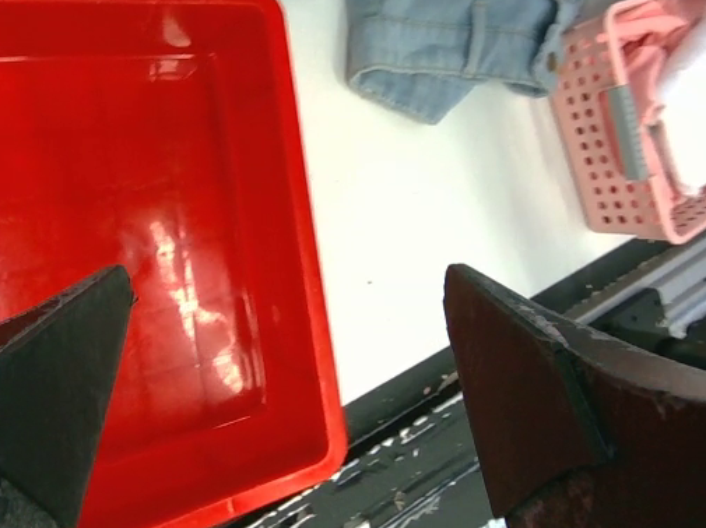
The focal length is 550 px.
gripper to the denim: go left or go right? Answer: right
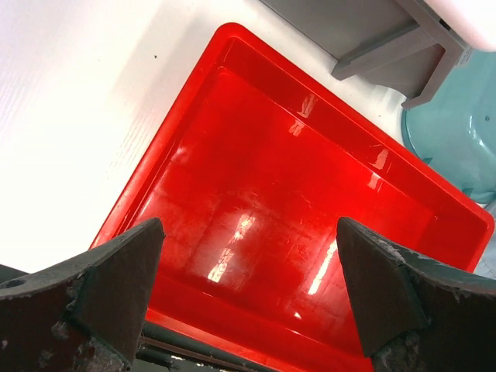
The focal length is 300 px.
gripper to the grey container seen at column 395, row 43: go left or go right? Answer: right
